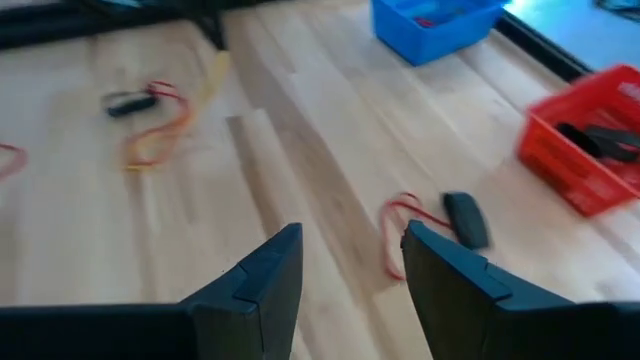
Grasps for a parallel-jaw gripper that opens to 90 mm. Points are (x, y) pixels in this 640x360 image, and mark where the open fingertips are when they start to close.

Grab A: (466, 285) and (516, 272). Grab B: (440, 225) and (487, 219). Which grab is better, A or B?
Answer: B

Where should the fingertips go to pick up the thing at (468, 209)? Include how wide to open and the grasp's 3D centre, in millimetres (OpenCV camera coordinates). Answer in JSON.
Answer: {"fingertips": [[440, 228], [487, 219]], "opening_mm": 44, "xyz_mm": [118, 38, 277]}

